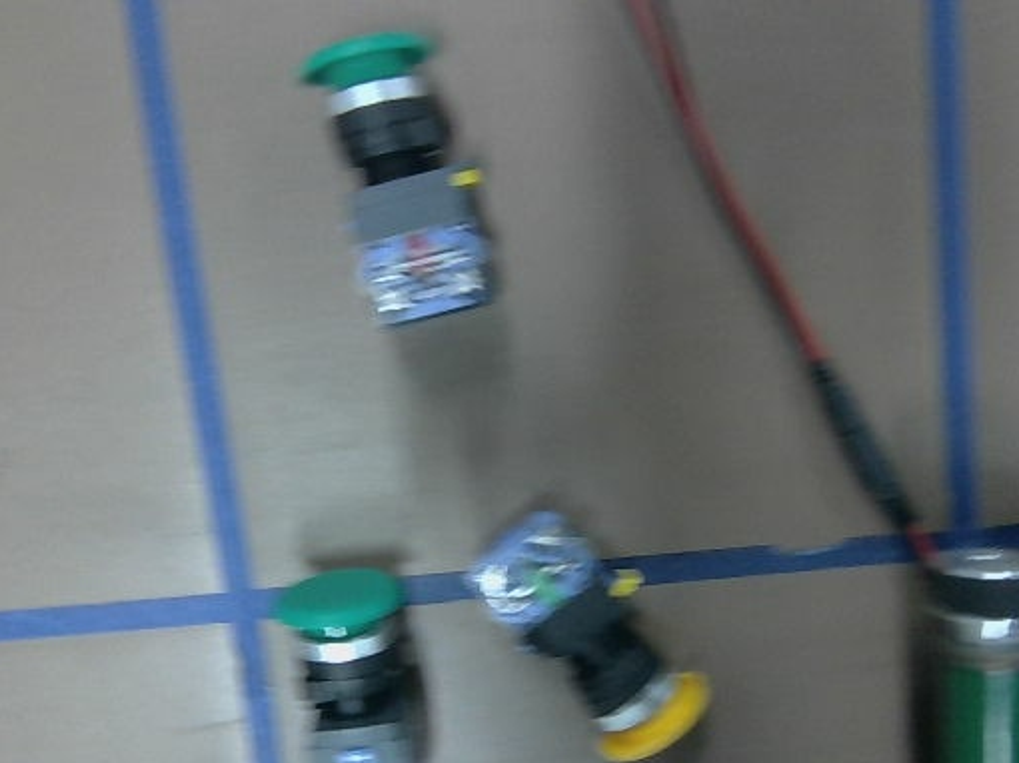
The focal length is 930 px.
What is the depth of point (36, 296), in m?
0.287
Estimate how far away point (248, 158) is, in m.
0.283
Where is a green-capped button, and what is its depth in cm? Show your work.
Pixel: (338, 604)
Endpoints: (279, 619), (403, 588)
Span in pixels = √((403 - 279)² + (619 - 588)²) = 128 px
Physical span ≈ 3.7 cm
Depth = focal length × physical span / span in pixels = 930 × 3.7 / 128 = 26.9 cm
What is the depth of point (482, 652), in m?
0.310
